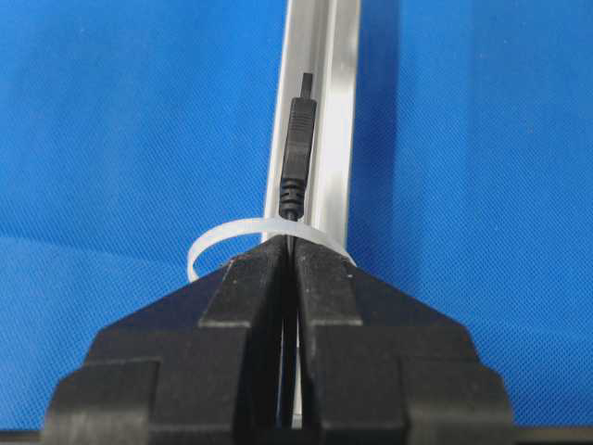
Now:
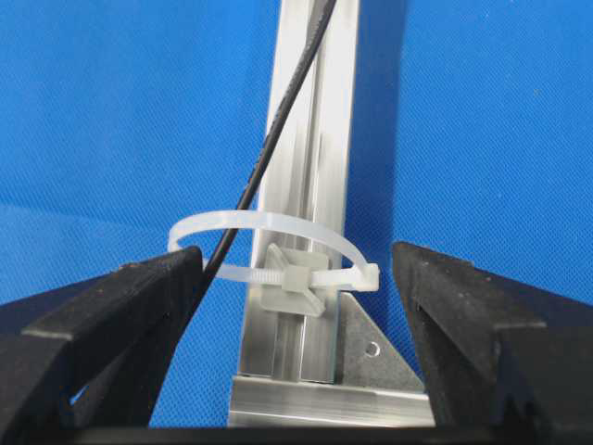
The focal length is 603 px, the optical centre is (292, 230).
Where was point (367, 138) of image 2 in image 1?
[366, 174]
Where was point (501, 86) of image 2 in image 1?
[494, 125]
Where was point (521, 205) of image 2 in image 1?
[515, 238]
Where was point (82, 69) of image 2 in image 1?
[92, 107]
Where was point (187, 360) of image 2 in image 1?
hidden
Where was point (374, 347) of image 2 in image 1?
hidden
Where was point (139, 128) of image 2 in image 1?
[146, 164]
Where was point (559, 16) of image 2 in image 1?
[548, 58]
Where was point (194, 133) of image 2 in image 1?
[199, 169]
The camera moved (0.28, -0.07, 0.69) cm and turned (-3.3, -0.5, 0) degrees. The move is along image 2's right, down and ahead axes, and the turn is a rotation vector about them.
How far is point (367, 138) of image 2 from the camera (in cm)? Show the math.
Match in image 1: (366, 174)
Lens distortion: small
Corrected for the turn = (366, 174) rotated by (3.3, 0.5, 0) degrees = (372, 139)
Disparity in x = 372 - 367 = 5 px, too small to triangulate
Depth ≈ 24.3 cm
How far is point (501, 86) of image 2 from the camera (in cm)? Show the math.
Match in image 1: (494, 125)
Lens distortion: small
Corrected for the turn = (494, 125) rotated by (3.3, 0.5, 0) degrees = (502, 88)
Disparity in y = 88 - 86 = 2 px, too small to triangulate
Depth ≈ 25.6 cm
